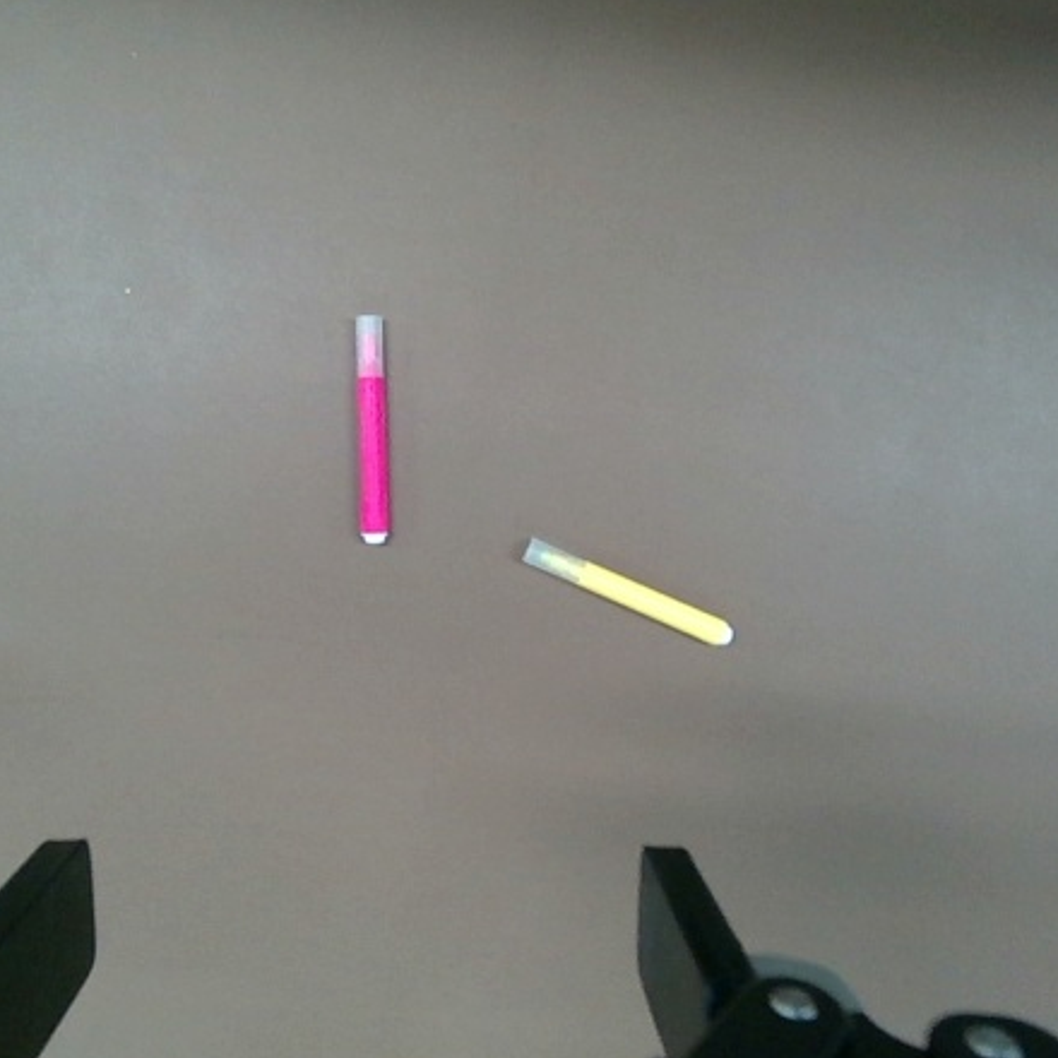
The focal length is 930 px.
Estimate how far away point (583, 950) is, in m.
0.585
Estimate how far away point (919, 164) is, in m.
0.538
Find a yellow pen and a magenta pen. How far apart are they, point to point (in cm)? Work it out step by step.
Yellow pen: at (542, 556), depth ≈ 55.9 cm
Magenta pen: at (371, 328), depth ≈ 54.7 cm
Offset across the image ≈ 16.8 cm
Depth offset = 55.9 − 54.7 = 1.2 cm
Straight-line distance = √(offset across the image² + depth offset²) = √(16.8² + 1.2²) = 16.8 cm
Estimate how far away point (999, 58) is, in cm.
53.2
